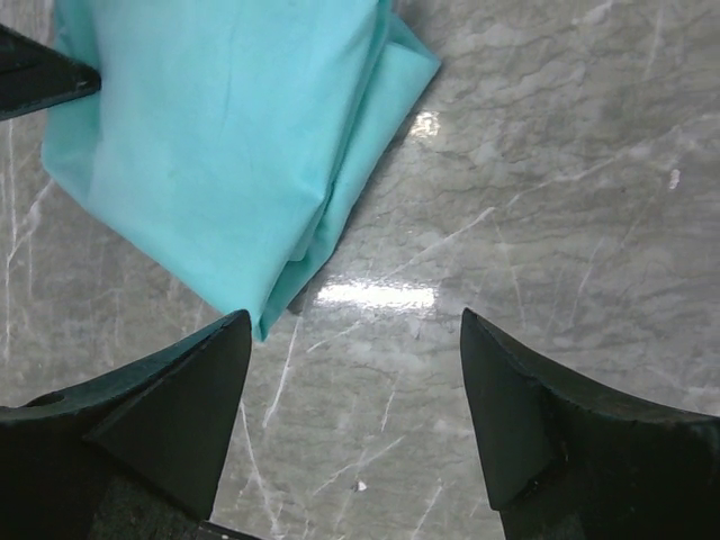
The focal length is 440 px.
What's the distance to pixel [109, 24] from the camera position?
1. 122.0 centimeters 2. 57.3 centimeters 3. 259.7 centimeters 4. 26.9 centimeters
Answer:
4
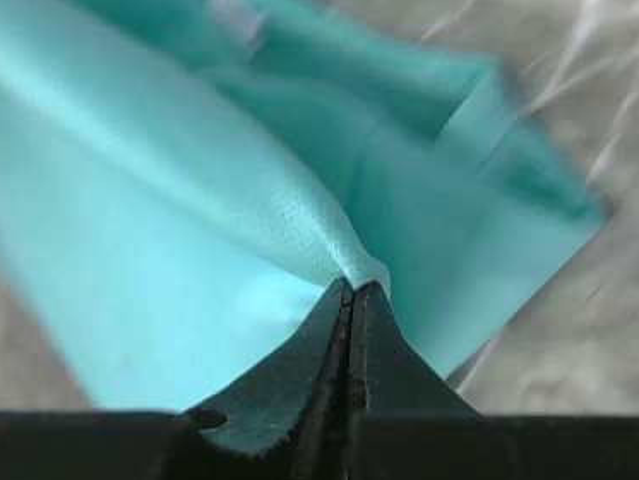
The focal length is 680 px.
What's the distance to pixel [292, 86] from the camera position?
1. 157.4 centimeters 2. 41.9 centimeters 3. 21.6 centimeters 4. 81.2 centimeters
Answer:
3
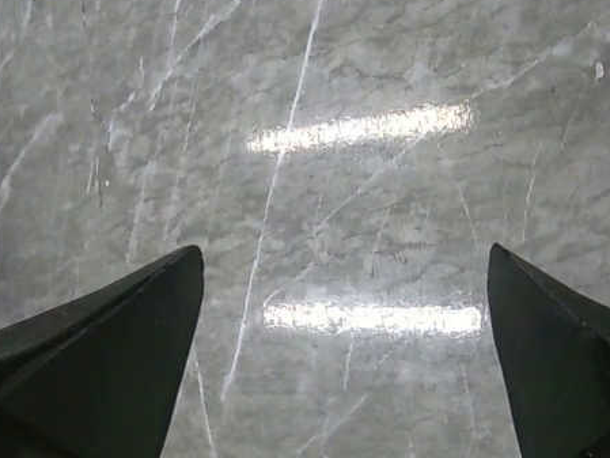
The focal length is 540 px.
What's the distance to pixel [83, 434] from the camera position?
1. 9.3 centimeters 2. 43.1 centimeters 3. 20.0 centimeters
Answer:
1
